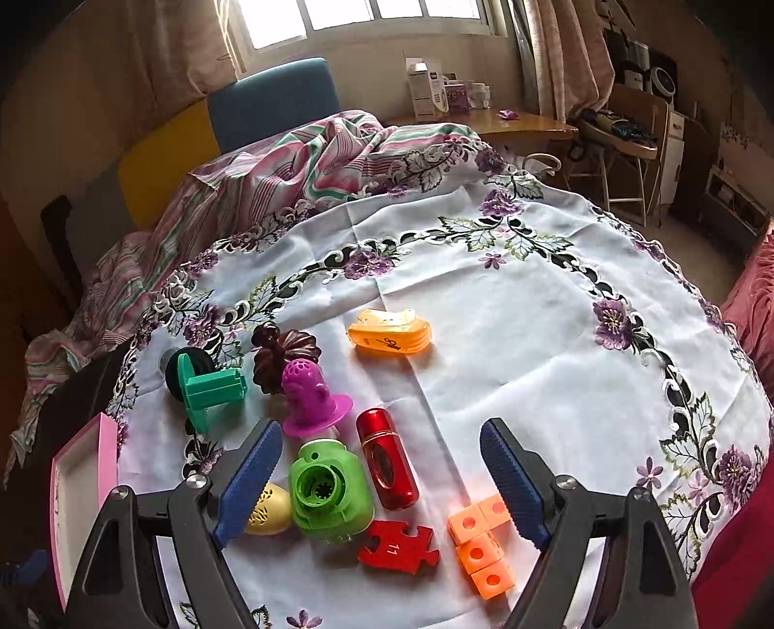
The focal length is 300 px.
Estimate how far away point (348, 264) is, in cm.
35.0
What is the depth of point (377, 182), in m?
0.421
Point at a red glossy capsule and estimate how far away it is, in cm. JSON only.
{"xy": [387, 457], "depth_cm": 17.7}
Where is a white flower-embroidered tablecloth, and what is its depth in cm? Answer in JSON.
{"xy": [532, 300], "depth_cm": 25.9}
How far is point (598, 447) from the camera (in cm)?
16.0
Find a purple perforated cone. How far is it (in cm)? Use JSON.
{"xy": [315, 399], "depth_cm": 20.1}
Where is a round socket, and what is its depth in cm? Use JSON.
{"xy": [332, 493], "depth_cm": 15.0}
